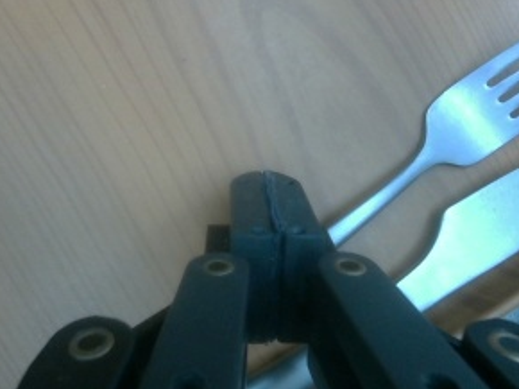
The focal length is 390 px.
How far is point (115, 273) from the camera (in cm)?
10.9
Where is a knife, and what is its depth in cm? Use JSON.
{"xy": [496, 221], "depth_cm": 11.3}
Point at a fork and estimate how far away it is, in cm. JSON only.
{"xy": [473, 121], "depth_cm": 11.9}
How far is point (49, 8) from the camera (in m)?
0.11
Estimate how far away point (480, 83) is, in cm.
12.1
